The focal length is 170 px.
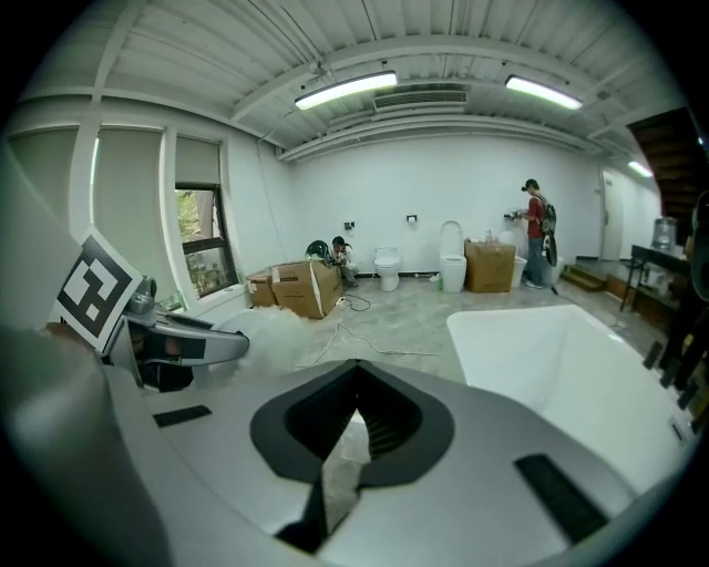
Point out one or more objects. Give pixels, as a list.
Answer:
- bathtub (553, 356)

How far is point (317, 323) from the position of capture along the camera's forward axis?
174.8 centimetres

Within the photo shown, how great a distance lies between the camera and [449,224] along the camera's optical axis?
7.352 ft

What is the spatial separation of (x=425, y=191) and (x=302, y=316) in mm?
2605

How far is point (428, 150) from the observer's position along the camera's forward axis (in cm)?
217.9

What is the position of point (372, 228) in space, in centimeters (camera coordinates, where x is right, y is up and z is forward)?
(27.6, 90.9, 286.3)

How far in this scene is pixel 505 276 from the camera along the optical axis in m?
1.754

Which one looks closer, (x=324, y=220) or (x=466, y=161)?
(x=466, y=161)

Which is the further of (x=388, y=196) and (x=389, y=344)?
(x=388, y=196)

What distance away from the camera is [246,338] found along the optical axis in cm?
15.5

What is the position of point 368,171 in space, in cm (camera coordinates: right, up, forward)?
(19.2, 186.3, 255.6)

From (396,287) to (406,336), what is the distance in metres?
1.207

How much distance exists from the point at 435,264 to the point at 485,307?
127.2cm

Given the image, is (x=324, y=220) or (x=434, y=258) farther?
(x=324, y=220)

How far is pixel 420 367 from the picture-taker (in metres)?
1.028

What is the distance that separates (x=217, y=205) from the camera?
1815 mm

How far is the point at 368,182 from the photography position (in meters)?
2.619

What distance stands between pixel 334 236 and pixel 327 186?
94.4cm
